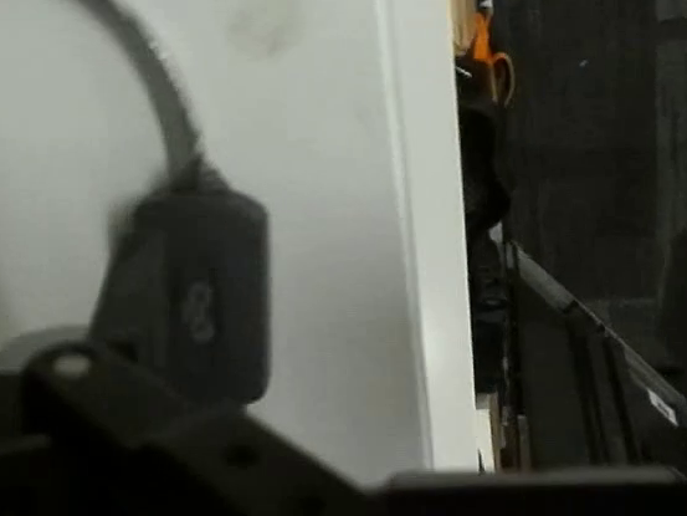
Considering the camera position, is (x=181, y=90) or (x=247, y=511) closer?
(x=247, y=511)

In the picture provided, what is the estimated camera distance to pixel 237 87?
195 millimetres

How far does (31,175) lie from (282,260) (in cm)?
6.3

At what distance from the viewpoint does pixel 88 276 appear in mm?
219

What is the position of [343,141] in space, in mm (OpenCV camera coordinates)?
(0, -25, 196)

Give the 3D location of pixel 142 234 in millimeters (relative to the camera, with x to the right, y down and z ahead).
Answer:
(-44, -5, 195)

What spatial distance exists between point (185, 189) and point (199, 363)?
40 millimetres

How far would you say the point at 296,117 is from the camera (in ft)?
0.64

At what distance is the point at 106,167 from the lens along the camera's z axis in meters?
0.21

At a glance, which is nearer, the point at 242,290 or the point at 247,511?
the point at 247,511

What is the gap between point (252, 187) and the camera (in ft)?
0.67

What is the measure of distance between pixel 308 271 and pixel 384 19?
5.9 centimetres

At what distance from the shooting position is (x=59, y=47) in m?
0.20

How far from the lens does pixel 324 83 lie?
0.630ft

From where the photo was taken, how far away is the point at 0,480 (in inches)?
3.85

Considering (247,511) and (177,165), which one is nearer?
(247,511)

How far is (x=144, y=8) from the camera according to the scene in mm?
191

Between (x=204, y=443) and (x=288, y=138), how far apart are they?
117mm

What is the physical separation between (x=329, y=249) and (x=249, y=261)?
0.02 m

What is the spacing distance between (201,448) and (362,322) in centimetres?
12.7

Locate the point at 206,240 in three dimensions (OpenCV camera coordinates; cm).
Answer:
(-3.0, -0.4, 19.7)
